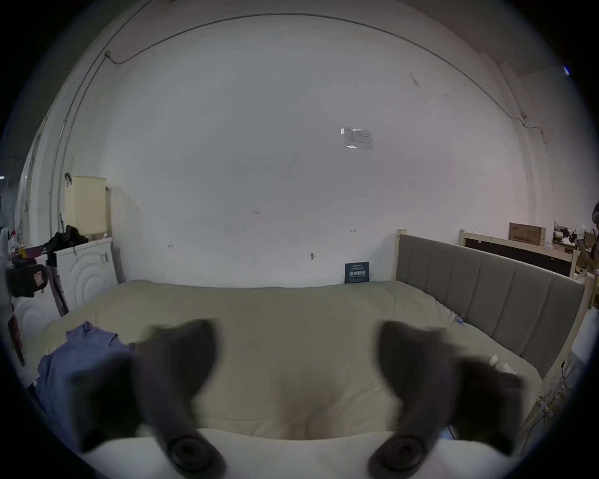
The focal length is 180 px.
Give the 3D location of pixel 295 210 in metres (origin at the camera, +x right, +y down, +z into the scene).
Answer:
(-0.025, -0.178, 1.082)

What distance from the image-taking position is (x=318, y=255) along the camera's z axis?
1.13 m

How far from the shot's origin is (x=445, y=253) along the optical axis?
644 mm

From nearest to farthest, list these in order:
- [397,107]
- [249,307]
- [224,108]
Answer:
1. [249,307]
2. [224,108]
3. [397,107]

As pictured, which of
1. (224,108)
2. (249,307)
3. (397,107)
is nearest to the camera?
(249,307)

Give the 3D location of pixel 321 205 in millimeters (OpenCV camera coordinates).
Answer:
(139, -218, 1092)

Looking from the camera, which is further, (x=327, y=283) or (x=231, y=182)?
(x=327, y=283)

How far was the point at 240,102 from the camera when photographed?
939 mm

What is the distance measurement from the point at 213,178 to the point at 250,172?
250 mm

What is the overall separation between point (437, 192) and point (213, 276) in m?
1.84

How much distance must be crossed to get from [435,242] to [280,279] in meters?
0.94

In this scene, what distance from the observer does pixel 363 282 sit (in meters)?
1.16

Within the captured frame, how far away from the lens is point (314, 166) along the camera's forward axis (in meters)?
1.05

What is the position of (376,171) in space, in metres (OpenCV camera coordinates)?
(0.526, -0.473, 1.090)

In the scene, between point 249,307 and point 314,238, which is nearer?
point 249,307

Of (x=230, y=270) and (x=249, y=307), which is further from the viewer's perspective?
(x=230, y=270)

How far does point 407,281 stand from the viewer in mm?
949

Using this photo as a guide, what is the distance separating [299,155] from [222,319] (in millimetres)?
1007

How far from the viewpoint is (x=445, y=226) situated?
120.3cm

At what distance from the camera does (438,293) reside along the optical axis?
65.9cm

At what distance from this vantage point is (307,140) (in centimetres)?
102.6

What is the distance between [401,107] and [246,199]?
1.45 m

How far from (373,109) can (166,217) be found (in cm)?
169.6
